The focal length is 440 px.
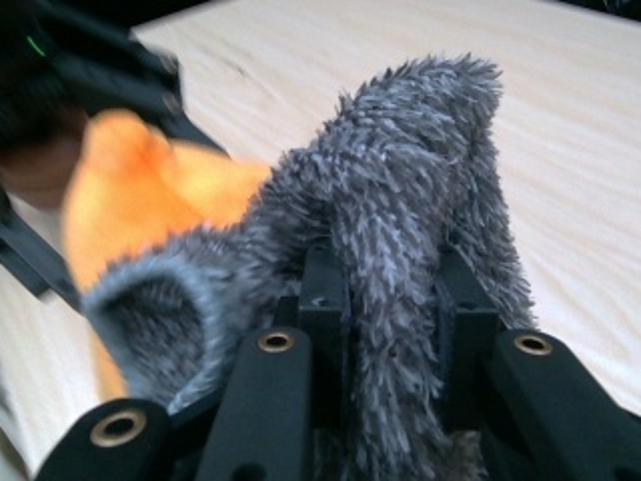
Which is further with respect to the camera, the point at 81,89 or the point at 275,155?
the point at 275,155

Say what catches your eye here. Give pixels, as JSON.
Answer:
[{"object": "orange toy", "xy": [133, 181]}]

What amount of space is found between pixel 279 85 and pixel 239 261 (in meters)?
0.35

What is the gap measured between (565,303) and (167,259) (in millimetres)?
207

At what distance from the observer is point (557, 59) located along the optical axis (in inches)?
15.52

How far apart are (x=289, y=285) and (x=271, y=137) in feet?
0.90

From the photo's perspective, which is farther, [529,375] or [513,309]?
[513,309]

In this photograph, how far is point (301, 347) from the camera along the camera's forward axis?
67 mm

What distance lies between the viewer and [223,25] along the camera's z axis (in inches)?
20.52

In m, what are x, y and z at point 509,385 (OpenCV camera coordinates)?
(0.027, 0.021, 0.061)

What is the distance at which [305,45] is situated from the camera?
46.3 cm

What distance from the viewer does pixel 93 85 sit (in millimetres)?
175

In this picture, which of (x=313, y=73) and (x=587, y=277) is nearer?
(x=587, y=277)

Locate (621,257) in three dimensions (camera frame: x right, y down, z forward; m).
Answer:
(0.170, 0.010, 0.238)

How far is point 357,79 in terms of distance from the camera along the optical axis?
40.1 centimetres

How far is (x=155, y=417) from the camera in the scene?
0.06m

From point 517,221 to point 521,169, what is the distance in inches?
2.05

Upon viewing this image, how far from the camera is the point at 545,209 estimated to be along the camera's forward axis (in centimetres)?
26.8
